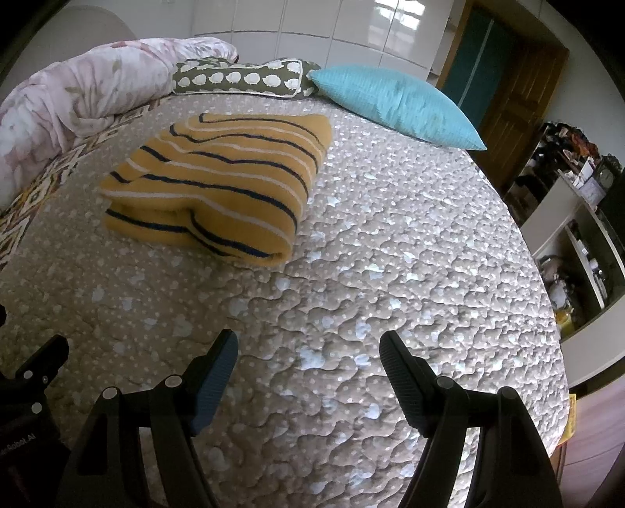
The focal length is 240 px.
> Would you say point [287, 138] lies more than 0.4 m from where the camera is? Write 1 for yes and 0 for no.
0
